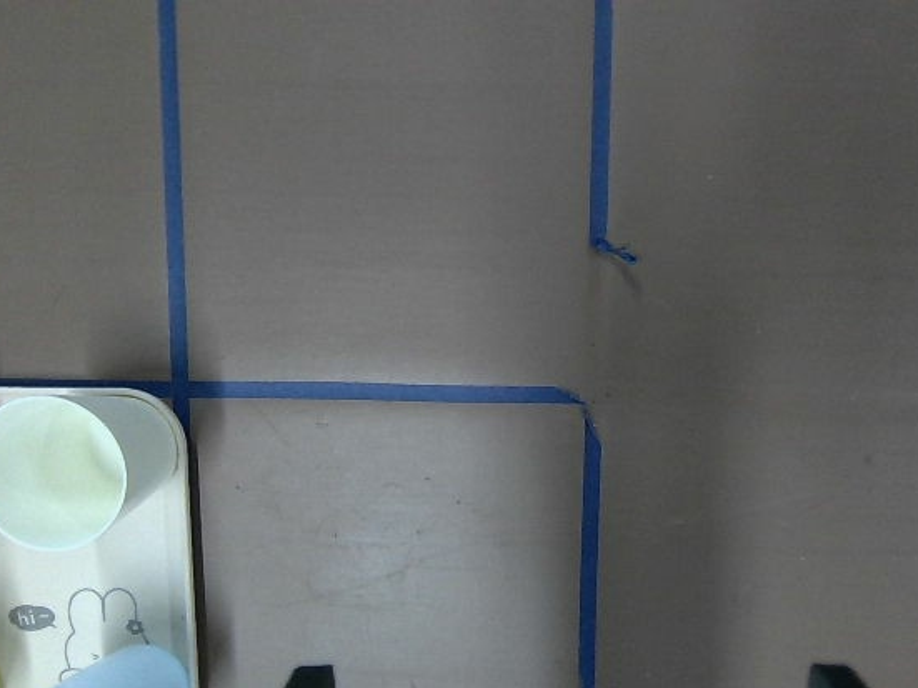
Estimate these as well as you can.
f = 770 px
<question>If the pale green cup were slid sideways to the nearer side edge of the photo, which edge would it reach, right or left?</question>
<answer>left</answer>
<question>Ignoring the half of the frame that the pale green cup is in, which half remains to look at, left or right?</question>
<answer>right</answer>
